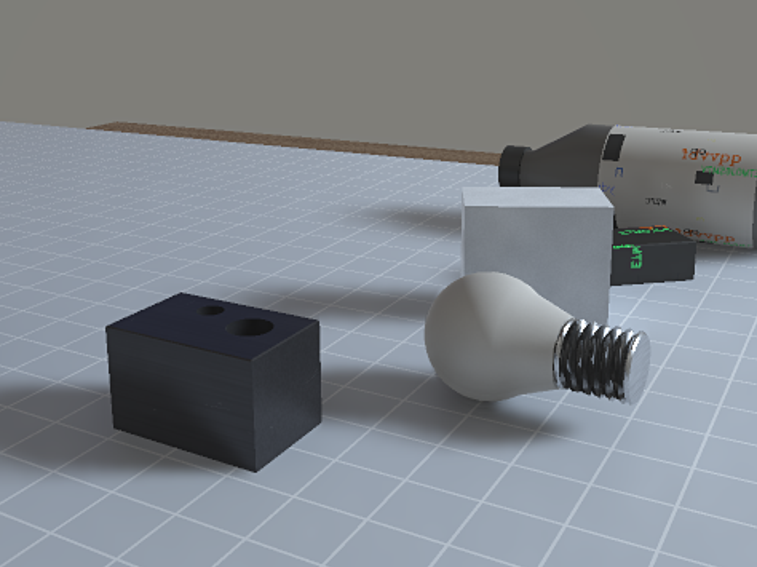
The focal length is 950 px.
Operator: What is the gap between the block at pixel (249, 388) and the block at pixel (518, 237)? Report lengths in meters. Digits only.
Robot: 0.116
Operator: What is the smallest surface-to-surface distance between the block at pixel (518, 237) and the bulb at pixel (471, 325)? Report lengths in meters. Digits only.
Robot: 0.053
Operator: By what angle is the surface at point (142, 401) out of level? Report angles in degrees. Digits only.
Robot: 90
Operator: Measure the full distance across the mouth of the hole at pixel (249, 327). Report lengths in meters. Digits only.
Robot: 0.017
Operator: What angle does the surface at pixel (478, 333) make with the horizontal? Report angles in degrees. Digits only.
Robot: 67
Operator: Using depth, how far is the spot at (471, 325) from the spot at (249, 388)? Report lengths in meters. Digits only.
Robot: 0.084
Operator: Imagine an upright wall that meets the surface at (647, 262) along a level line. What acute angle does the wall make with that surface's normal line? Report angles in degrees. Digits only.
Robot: 90
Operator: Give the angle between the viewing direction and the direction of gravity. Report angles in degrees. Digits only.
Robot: 71
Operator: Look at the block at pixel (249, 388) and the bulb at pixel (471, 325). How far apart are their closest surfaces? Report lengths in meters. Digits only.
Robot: 0.042
